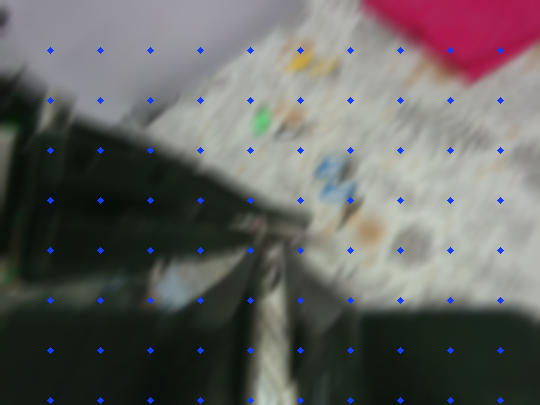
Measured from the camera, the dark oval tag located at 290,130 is 61.1 centimetres away.
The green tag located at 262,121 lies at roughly 64.2 centimetres from the camera.
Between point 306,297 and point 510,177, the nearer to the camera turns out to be point 306,297.
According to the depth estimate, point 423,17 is 60.2 centimetres from the camera.
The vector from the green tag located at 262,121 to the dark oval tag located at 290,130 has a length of 6.3 centimetres.
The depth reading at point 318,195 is 53.5 centimetres.
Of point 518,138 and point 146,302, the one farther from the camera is point 146,302.
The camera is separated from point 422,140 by 52.1 centimetres.
